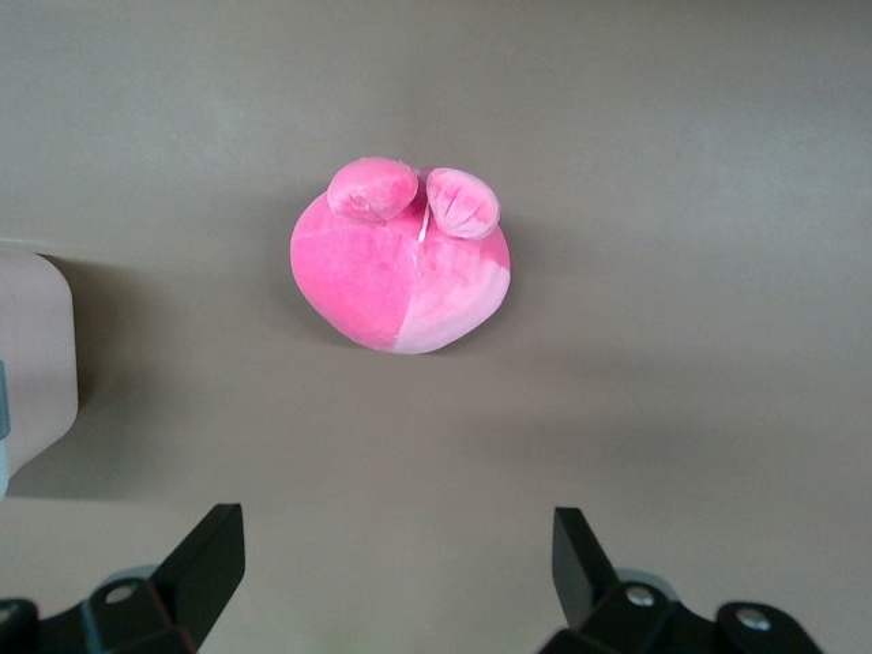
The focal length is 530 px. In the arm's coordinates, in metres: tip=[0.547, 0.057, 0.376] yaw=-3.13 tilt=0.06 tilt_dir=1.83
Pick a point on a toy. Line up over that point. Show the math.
Toy: pixel (401, 251)
Going straight down, the gripper lands at: (417, 346)
Error right in the image: about -0.010 m
Error up in the image: about 0.077 m
Image right, in the arm's axes = (cos(yaw), sin(yaw)) = (cos(-3.13), sin(-3.13)) = (-1.000, -0.012)
Image up, in the arm's axes = (-sin(yaw), cos(yaw)) = (0.012, -1.000)
Move = error right * image right + error up * image up = -0.010 * (-1.000, -0.012) + 0.077 * (0.012, -1.000) = (0.011, -0.077) m
Goal = tip + move = (0.547, 0.057) + (0.011, -0.077) = (0.558, -0.020) m
Length of the move = sqrt(0.011^2 + (-0.077)^2) = 0.078 m
Lined up to begin with (within 0.02 m)? 0.078 >= 0.02, so no
